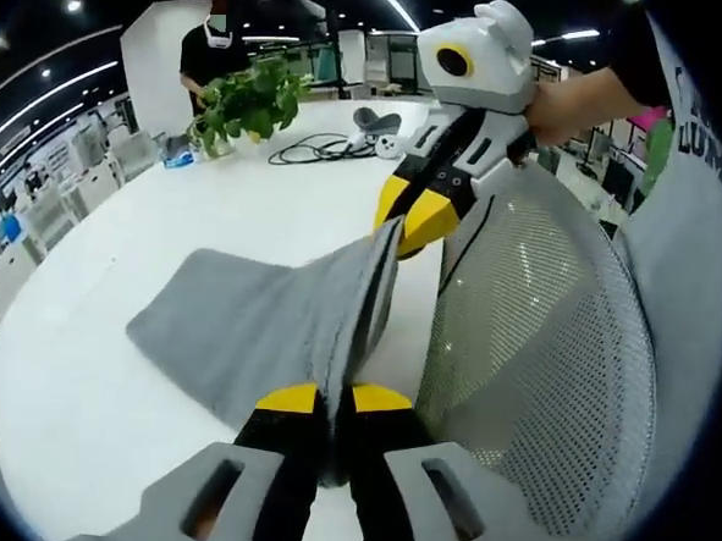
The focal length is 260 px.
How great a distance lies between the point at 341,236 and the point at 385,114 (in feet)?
3.317

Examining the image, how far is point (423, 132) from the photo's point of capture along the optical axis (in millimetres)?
178

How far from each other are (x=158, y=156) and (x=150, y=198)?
222.0 centimetres

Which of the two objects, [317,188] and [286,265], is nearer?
[286,265]

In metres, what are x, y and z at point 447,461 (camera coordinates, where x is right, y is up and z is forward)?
(0.023, -0.049, 0.051)

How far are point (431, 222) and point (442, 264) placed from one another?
21.0cm

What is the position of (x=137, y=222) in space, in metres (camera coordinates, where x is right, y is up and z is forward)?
(-0.554, 0.118, 0.458)

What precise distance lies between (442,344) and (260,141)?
712 mm

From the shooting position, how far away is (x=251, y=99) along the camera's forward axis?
21.31 inches

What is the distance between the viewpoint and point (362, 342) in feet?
0.388

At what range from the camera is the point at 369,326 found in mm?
124

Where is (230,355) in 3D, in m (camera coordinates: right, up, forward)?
(-0.134, -0.089, 0.234)

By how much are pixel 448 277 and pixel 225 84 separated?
741 mm

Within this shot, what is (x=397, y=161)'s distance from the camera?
59.9 centimetres

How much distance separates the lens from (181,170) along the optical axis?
692mm

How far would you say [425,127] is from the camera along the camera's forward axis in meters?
0.178

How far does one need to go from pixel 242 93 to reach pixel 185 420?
2.399 ft

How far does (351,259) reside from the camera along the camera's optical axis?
0.545 feet

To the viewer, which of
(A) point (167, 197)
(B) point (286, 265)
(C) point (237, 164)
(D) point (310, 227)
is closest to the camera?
(B) point (286, 265)

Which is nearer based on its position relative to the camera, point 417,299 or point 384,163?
point 417,299

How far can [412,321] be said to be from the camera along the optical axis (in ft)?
0.902

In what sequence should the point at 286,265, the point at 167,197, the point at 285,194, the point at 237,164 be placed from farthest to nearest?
the point at 237,164, the point at 167,197, the point at 285,194, the point at 286,265

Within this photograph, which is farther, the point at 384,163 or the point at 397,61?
the point at 397,61
